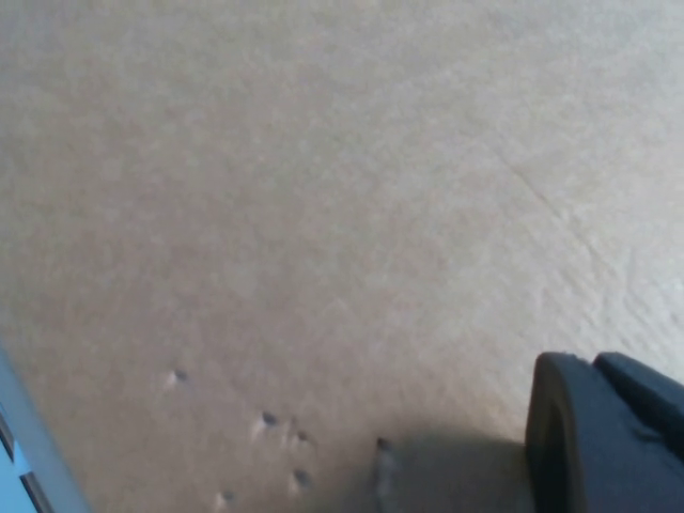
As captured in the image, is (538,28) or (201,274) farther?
(538,28)

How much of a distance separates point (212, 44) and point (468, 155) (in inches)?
2.66

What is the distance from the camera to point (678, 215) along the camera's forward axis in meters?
0.17

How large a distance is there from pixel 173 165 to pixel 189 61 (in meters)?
0.03

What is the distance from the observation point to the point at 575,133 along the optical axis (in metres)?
0.17

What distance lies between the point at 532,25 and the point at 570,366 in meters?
0.12

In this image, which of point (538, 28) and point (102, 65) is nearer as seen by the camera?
point (102, 65)

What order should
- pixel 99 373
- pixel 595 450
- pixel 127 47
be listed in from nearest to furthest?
pixel 595 450
pixel 99 373
pixel 127 47

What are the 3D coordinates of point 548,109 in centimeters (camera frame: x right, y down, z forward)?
(5.7, -4.2, 17.5)

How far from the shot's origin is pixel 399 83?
0.543 ft

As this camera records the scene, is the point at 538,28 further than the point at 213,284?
Yes

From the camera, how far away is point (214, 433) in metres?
0.11

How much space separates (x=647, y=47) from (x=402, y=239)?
0.388 feet

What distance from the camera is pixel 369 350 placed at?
12.6 cm

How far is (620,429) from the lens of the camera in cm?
8.8

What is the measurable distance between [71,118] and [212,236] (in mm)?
40

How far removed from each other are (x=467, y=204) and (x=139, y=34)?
3.39 inches

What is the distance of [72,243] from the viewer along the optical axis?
12.2 centimetres

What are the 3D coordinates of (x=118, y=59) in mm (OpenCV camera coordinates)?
(-49, -46, 147)

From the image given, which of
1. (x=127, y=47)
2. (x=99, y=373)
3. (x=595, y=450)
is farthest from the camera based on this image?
(x=127, y=47)

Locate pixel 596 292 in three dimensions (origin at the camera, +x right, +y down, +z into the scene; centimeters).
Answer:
(5.9, 0.6, 14.8)

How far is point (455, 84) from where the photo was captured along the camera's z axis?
0.17 metres

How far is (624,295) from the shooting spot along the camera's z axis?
14.9cm
